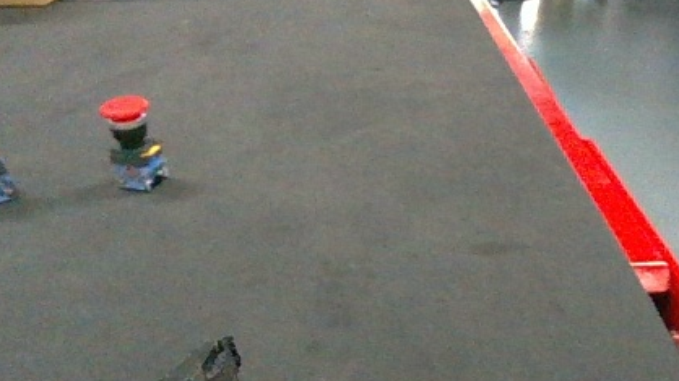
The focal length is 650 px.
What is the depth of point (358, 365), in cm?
40.2
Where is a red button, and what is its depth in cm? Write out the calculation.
Pixel: (124, 107)
Edge pixels: (99, 109), (147, 109)
Apparent span = 147 − 99 = 48 px
True span ≈ 3.9 cm
Depth = focal length × true span / apparent span = 650 × 3.9 / 48 = 52.8 cm
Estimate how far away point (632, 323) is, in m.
0.438
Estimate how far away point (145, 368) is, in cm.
39.8
